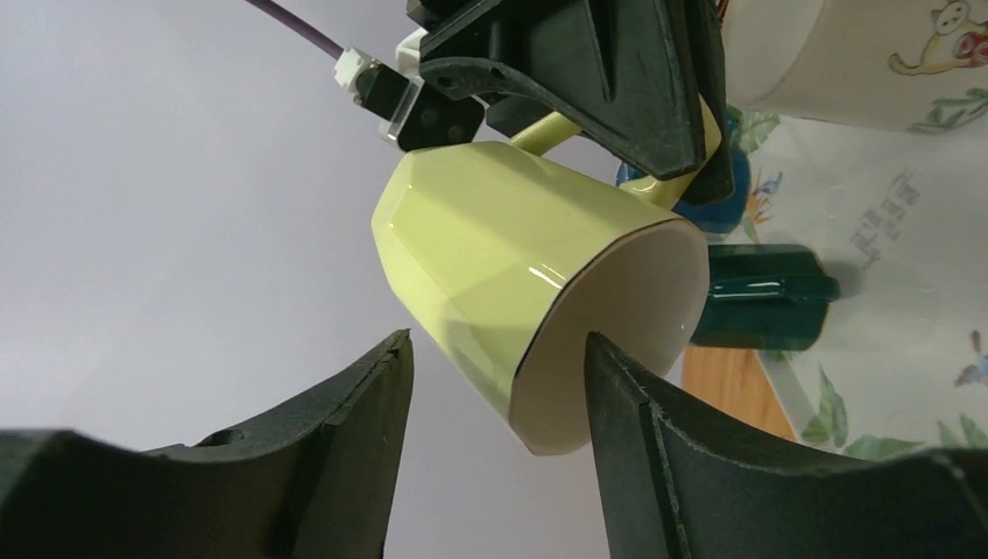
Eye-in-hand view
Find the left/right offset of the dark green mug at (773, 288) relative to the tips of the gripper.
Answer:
Right 0.178 metres.
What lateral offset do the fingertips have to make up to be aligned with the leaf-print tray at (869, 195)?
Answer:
Right 0.238 metres.
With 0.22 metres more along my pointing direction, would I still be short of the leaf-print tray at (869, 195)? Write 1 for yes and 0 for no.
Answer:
0
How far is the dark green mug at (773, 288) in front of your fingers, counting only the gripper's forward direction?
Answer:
0.124 metres.
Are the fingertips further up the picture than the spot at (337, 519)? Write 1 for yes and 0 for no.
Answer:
1.
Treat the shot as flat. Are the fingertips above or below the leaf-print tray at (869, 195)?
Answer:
Below.
